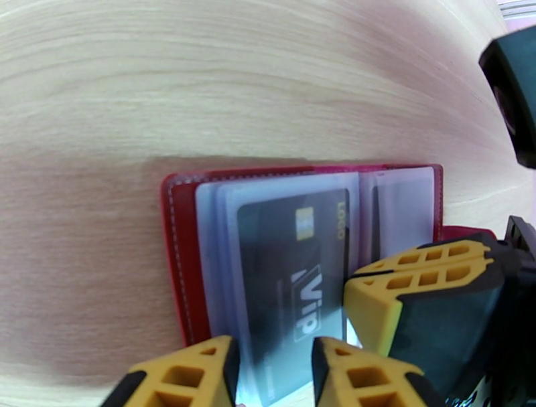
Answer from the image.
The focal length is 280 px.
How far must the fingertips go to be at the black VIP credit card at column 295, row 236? 4.0 centimetres.
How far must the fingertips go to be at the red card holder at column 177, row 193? 6.2 centimetres.
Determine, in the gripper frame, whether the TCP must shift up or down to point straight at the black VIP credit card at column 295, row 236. Up.
